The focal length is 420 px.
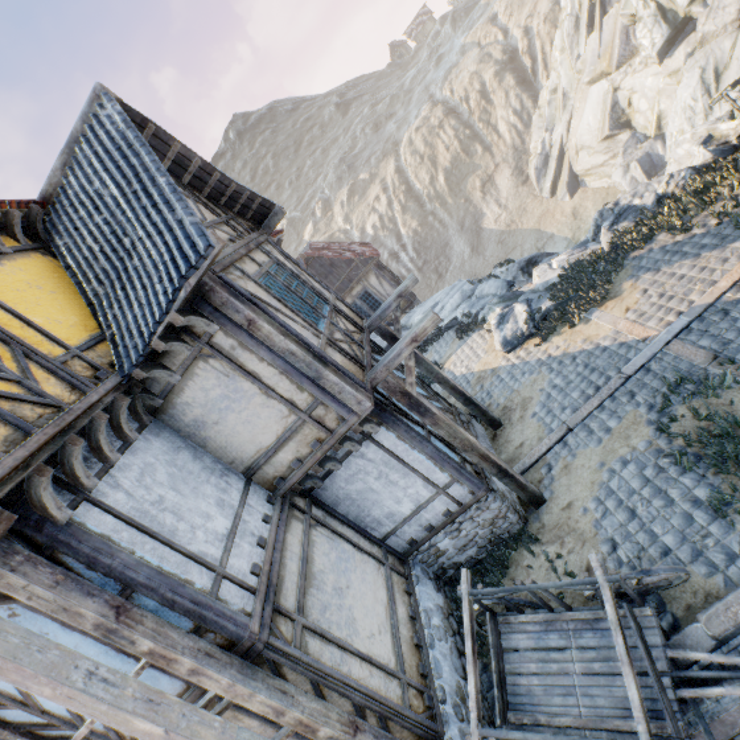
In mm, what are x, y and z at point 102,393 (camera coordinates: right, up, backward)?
(-3263, -275, -5033)

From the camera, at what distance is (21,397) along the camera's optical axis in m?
4.21

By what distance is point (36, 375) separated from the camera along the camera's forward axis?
458cm

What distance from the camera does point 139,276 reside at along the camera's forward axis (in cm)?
574

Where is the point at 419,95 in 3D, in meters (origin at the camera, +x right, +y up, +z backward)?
(7.80, 43.75, -66.66)

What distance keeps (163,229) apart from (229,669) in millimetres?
5299

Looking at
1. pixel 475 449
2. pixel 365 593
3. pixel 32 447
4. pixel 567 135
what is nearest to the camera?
pixel 32 447

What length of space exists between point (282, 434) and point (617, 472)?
18.2ft

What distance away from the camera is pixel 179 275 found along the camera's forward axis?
16.5 ft

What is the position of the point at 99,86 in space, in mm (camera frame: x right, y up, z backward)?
(-4116, 4320, -6178)

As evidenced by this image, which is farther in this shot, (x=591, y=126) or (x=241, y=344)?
(x=591, y=126)

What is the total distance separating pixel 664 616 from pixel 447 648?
121 inches

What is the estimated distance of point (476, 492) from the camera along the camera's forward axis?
776 cm

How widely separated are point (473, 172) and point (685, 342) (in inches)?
1733

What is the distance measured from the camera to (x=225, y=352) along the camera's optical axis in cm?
591

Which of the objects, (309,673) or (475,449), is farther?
(475,449)

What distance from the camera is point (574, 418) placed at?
8595mm

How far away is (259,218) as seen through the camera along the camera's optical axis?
923 centimetres

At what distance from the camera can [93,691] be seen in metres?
3.56

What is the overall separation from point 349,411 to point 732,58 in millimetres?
29759

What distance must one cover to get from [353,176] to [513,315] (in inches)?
2544

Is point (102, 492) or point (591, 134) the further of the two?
point (591, 134)

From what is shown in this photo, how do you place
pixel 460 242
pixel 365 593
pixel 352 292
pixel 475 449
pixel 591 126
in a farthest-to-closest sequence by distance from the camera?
pixel 460 242, pixel 591 126, pixel 352 292, pixel 475 449, pixel 365 593
